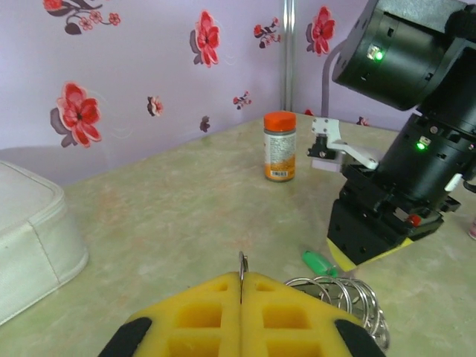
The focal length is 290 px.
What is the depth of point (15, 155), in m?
0.49
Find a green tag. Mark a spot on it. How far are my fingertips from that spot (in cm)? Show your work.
Where the fingertips would meet: at (241, 269), depth ≈ 9.5 cm
Green tag: at (318, 262), depth ≈ 31.7 cm
Forward = object depth − fingertip depth = 31.7 − 9.5 = 22.2 cm
Right of the fingertips ≈ 8.7 cm
Down from the fingertips ≈ 6.2 cm
Total distance = √(forward² + right² + down²) = √(22.2² + 8.7² + 6.2²) = 24.6 cm
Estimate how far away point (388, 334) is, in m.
0.25
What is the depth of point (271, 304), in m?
0.07
